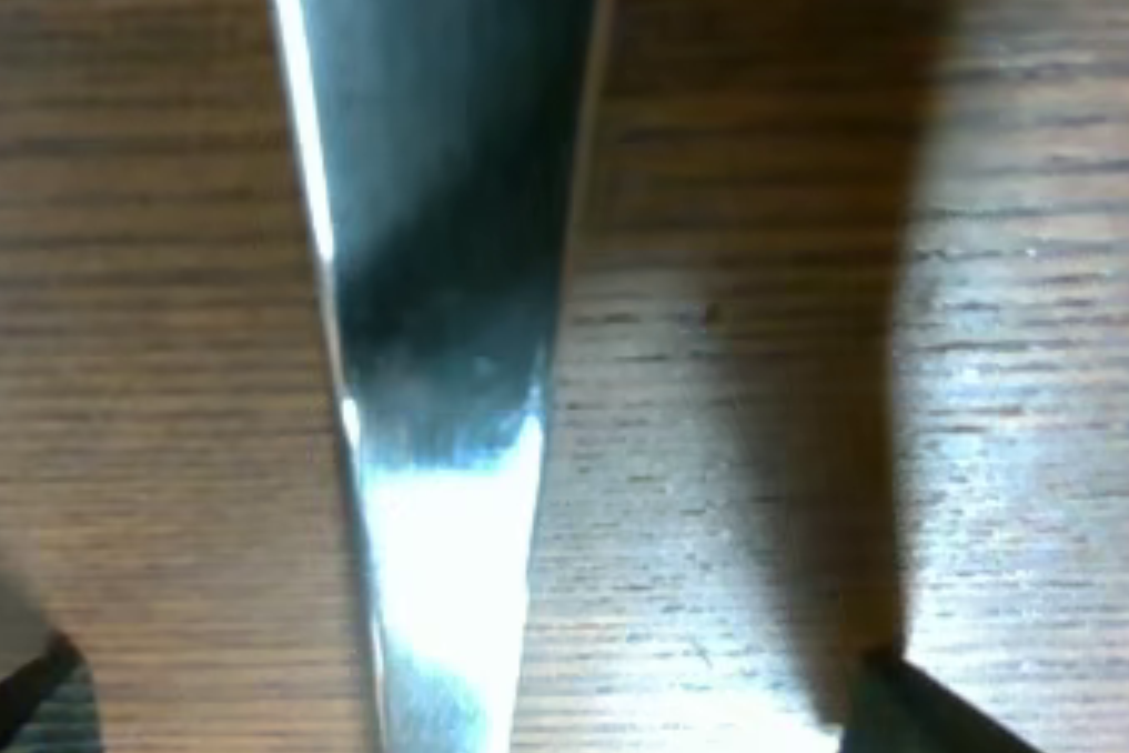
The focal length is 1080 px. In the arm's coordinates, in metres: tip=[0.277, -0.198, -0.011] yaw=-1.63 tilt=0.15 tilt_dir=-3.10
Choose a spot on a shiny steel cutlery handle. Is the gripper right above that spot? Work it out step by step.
Shiny steel cutlery handle: at (437, 218)
Spot straight below the gripper: (454, 709)
Gap right in the picture ≈ -0.001 m
Gap up in the picture ≈ 0.050 m
Picture right, in the arm's axes = (cos(yaw), sin(yaw)) = (cos(-1.63), sin(-1.63)) = (-0.059, -0.998)
Picture up, in the arm's axes = (-sin(yaw), cos(yaw)) = (0.998, -0.059)
Move = gap right × picture right + gap up × picture up = -0.001 × (-0.059, -0.998) + 0.050 × (0.998, -0.059) = (0.050, -0.002) m
New position = tip + move = (0.277, -0.198) + (0.050, -0.002) = (0.327, -0.200) m
Distance to move = √(0.050² + (-0.002)²) = 0.050 m
Lined up (within 0.02 m)? 0.050 ≥ 0.02, so no
